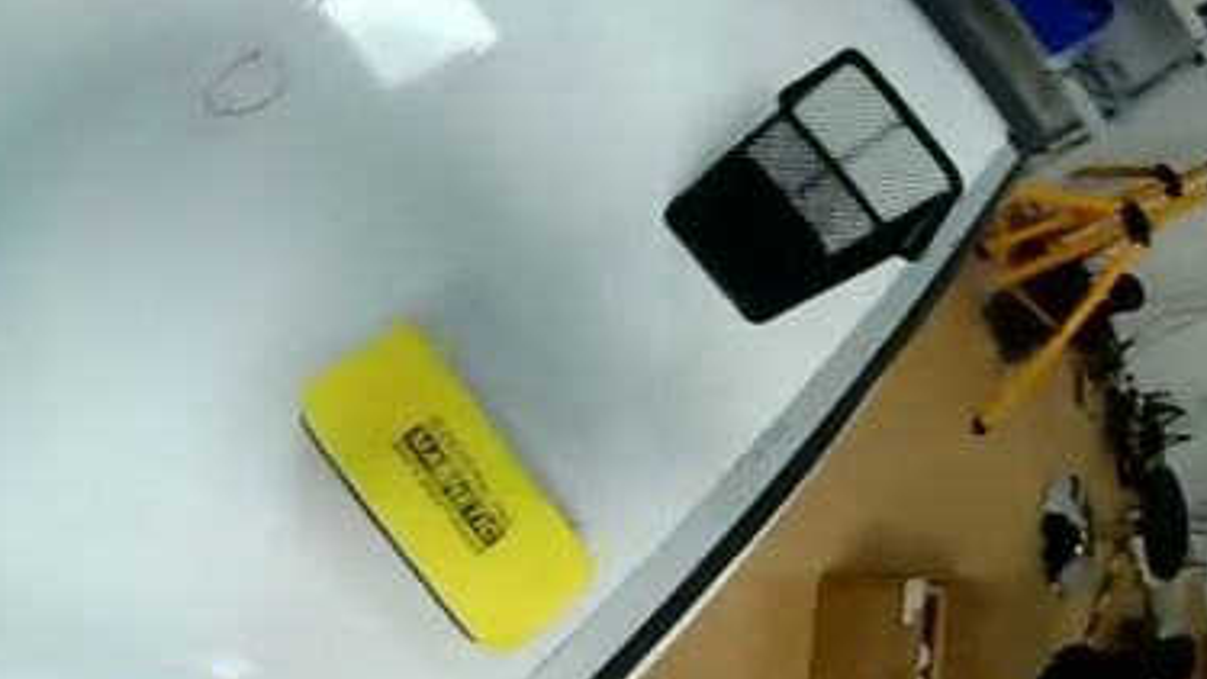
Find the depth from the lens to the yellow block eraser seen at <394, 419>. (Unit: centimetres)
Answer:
Approximately 20.9 cm.
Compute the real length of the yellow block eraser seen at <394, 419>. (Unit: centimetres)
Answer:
Approximately 10.9 cm.
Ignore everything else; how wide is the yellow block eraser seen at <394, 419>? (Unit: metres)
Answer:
Approximately 0.048 m.
